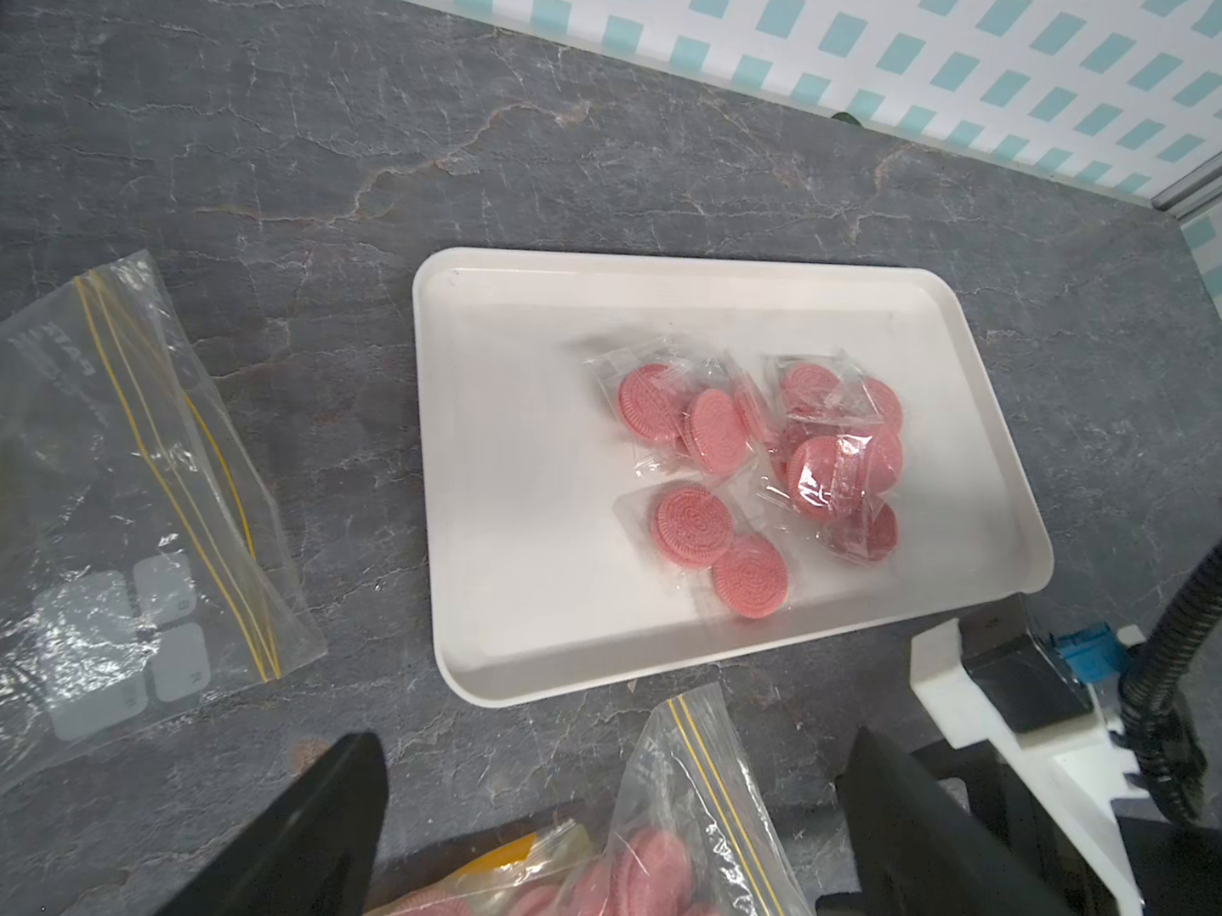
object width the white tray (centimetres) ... 22.5
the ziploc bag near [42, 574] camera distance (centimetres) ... 23.7
